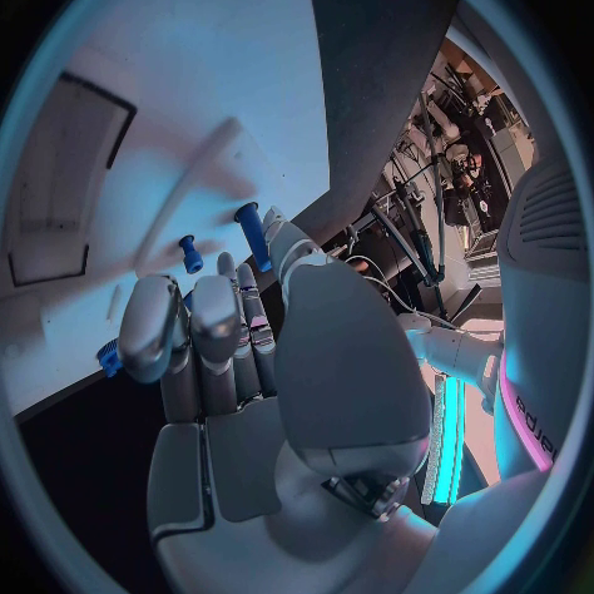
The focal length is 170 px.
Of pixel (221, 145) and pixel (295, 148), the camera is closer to pixel (221, 145).
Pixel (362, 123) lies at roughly 11.7 cm from the camera.
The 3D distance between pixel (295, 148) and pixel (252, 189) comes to 3.9 cm.
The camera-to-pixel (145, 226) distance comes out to 6.9 cm.
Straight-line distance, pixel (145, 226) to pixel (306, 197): 16.2 cm.
